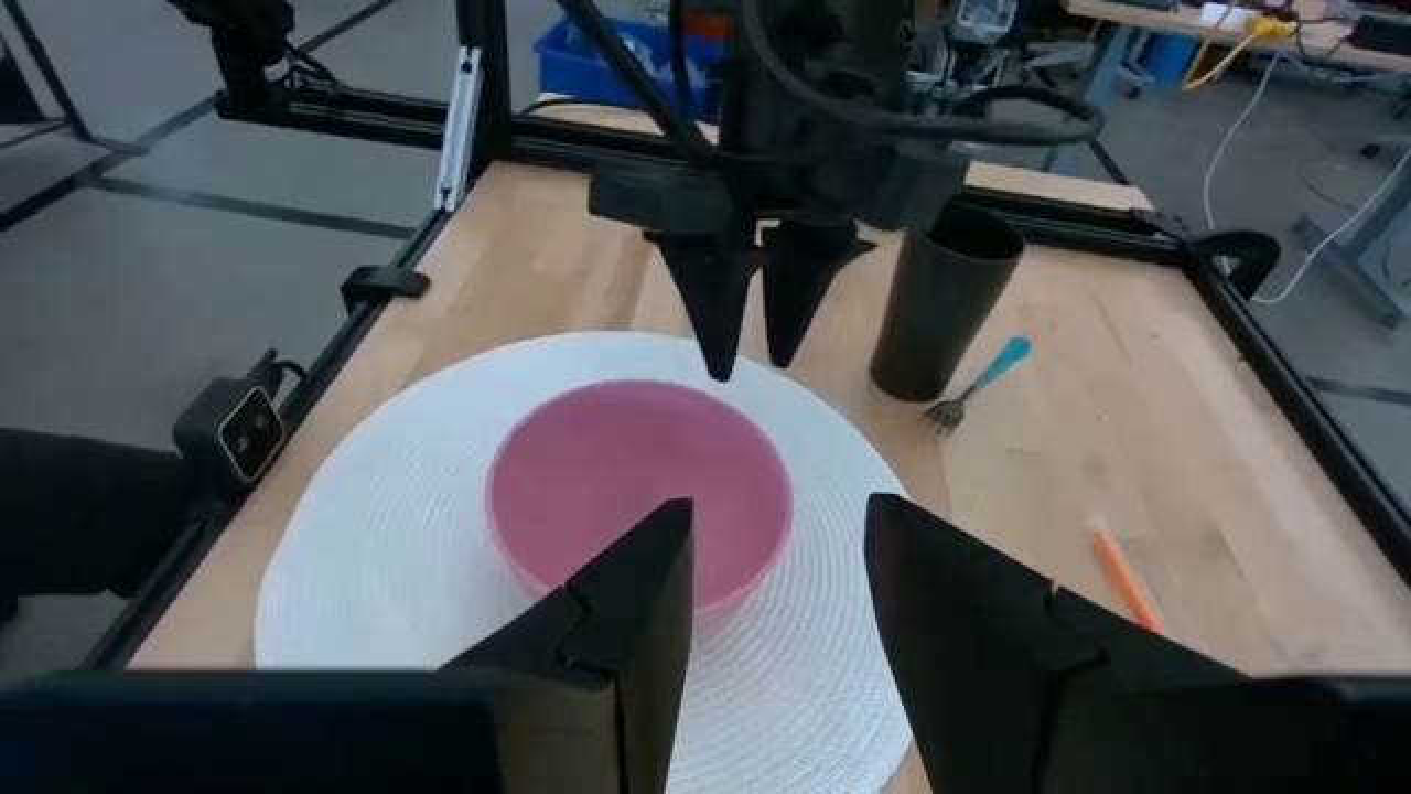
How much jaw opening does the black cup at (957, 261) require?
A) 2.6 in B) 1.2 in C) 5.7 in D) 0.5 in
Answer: A
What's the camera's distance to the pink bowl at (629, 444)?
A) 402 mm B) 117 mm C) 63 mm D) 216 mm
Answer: A
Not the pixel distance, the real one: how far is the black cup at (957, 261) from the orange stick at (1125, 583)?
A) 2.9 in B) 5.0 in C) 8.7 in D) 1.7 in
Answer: C
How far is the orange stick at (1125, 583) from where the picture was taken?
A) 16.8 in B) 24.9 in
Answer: A
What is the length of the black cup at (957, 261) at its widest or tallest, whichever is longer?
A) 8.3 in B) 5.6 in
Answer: B
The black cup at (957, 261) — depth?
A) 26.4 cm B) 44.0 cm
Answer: B
